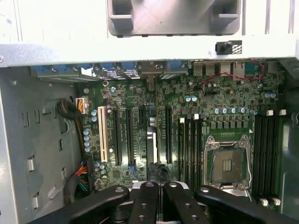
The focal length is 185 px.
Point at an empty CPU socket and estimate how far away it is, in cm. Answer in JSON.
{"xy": [229, 165], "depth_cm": 30.0}
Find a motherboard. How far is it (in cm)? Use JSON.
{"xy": [140, 93], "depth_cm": 28.5}
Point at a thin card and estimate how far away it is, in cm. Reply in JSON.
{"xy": [151, 140], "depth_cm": 22.5}
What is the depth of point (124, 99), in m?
0.287
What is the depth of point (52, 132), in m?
0.216
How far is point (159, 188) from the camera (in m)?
0.107
